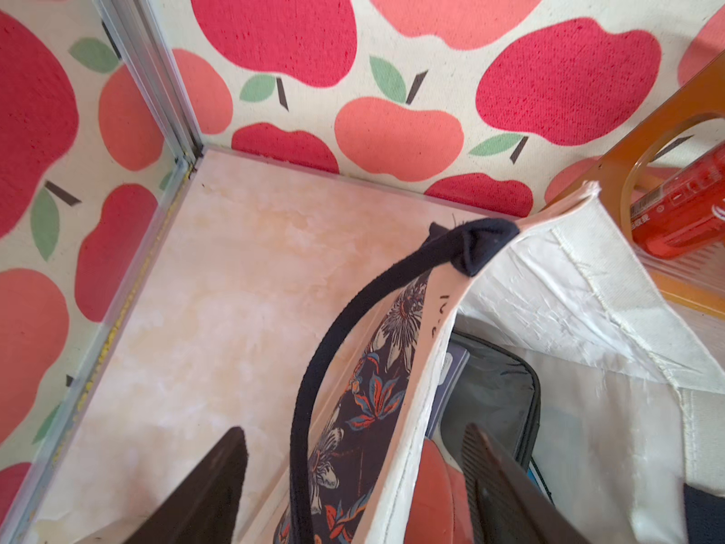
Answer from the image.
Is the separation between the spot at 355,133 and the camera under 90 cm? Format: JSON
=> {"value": true}
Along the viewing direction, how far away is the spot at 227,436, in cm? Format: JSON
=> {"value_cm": 8.7}
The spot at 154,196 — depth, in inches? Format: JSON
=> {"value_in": 18.0}
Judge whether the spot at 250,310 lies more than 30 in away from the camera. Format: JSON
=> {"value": false}
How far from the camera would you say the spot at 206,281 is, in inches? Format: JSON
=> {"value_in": 15.5}
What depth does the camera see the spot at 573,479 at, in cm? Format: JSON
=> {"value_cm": 27.0}
